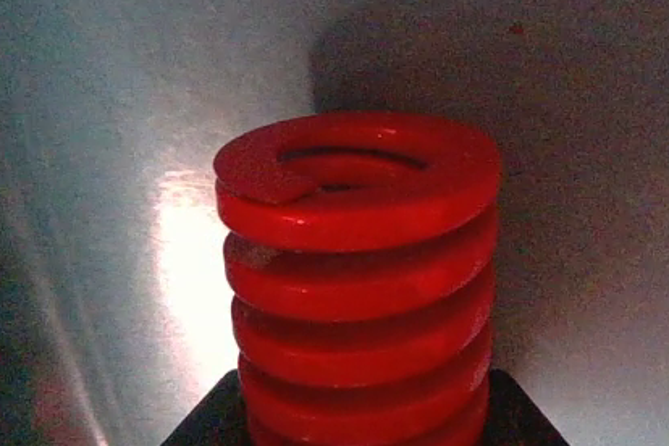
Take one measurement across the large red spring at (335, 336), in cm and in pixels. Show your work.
True size ≈ 2.9 cm
Opposite edges: (236, 336), (490, 336)
Size in the image = 490 − 236 = 254 px
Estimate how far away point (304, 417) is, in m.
0.061
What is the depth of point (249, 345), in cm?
6.4
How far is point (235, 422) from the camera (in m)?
0.074
